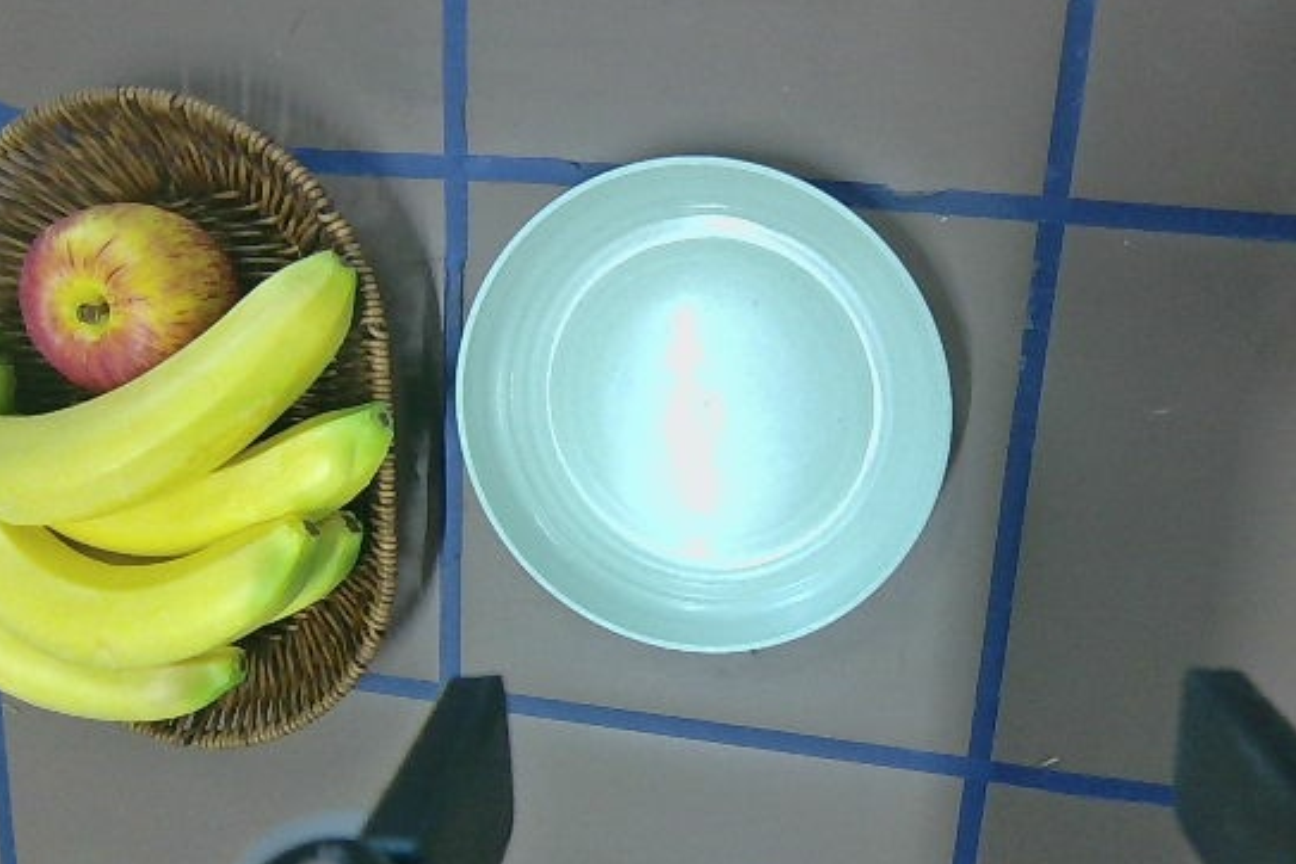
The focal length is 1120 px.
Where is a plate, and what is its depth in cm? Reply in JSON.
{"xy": [707, 411], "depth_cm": 45.2}
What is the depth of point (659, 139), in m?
0.437
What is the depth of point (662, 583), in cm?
46.5
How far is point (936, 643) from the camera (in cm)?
46.8
